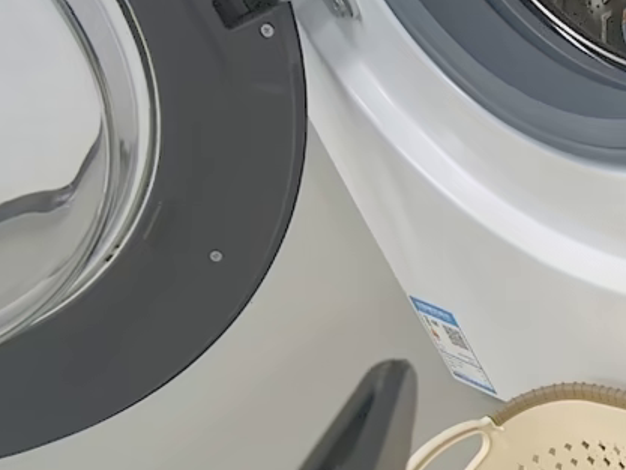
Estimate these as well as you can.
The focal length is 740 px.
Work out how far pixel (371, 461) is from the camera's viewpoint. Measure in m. 0.079 meters
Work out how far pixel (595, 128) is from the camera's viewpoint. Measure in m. 0.367 meters
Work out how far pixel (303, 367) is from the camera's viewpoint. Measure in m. 0.878 meters
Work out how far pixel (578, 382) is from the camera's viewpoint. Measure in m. 0.502 meters
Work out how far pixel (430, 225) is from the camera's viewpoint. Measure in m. 0.543 meters
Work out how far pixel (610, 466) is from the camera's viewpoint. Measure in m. 0.465 meters
